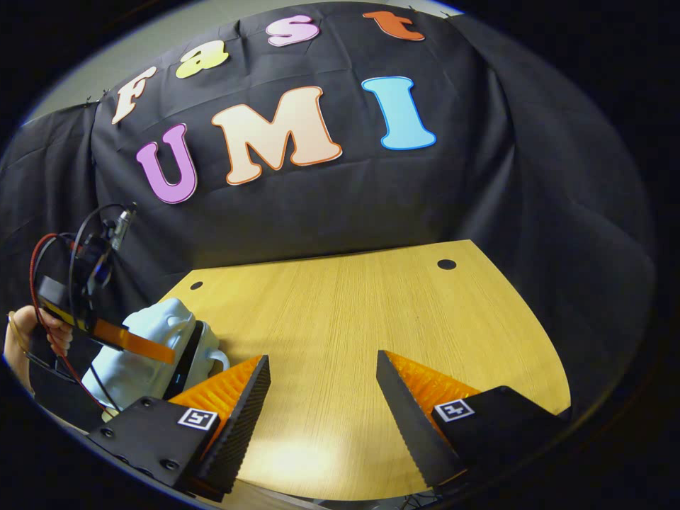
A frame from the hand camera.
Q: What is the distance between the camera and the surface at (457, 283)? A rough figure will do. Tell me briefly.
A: That's 526 millimetres.
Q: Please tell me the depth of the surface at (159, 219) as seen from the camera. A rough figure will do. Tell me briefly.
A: It's 698 millimetres away.
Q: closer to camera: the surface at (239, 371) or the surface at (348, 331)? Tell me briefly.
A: The nearer one is the surface at (239, 371).
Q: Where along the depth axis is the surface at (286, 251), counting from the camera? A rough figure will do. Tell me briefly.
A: Somewhere near 763 millimetres.
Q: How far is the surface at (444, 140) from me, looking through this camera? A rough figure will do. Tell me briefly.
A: Depth: 593 millimetres.
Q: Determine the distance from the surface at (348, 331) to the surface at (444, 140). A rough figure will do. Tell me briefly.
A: approx 690 millimetres
